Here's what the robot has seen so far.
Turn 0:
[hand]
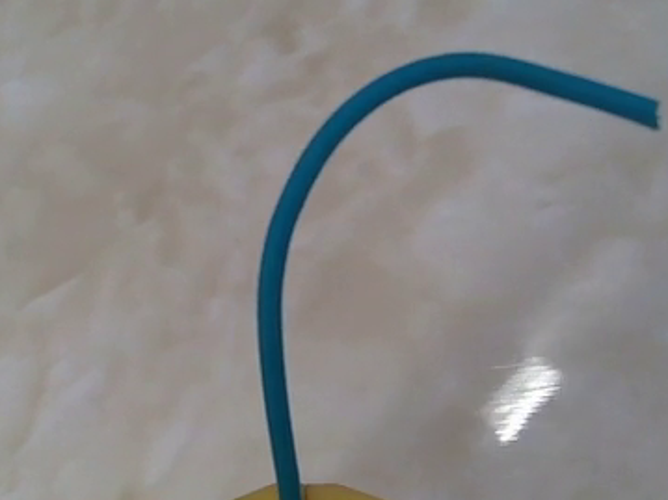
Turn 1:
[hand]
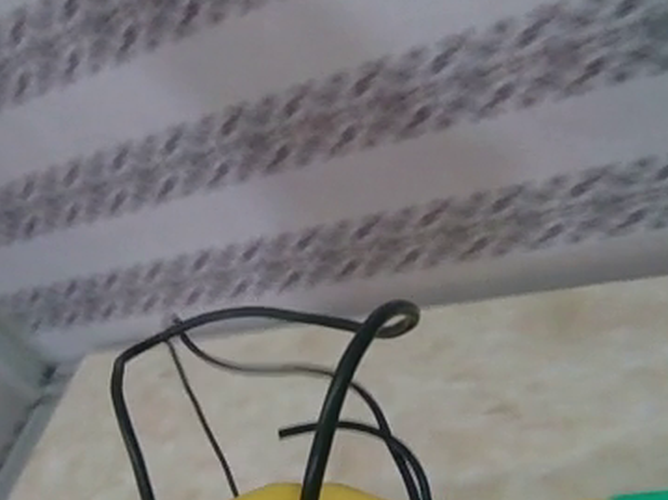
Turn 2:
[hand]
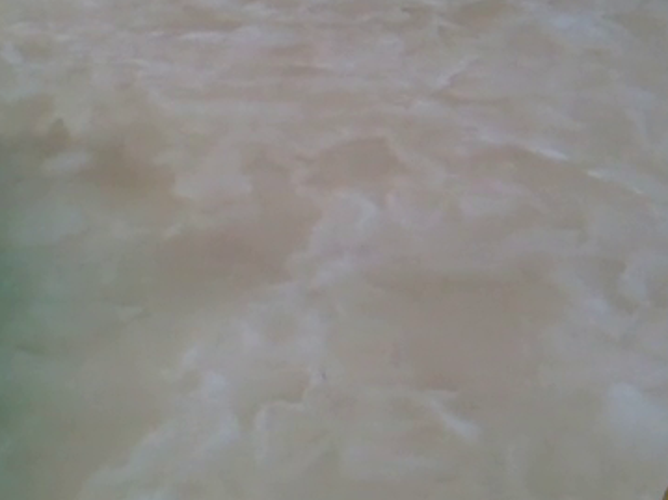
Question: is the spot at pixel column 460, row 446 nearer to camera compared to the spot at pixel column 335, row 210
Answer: Yes

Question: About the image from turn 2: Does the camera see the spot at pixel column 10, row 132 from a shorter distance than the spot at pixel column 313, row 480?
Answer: No

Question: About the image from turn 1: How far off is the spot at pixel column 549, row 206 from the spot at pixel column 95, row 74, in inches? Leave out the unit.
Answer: 14.5

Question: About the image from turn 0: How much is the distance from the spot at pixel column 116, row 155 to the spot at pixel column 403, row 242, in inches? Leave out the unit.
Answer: 3.7

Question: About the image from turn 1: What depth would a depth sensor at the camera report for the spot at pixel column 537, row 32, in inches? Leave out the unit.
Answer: 18.6

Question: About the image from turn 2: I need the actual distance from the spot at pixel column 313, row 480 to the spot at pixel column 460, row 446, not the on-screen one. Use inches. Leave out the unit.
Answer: 1.6

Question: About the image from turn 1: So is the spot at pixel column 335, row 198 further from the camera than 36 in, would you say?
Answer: No

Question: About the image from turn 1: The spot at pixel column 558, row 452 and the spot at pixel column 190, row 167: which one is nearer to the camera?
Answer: spot at pixel column 558, row 452

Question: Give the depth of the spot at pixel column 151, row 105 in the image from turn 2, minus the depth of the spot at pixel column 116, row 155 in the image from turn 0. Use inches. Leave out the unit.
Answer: 2.2

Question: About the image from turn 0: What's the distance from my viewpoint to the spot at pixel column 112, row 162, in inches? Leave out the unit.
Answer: 8.9

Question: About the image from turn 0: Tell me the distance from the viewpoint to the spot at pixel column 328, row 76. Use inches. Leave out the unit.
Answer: 8.9

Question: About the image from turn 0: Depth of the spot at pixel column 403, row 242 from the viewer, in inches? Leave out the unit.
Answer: 8.2

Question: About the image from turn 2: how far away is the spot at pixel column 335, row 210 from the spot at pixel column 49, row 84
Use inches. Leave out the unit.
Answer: 5.3

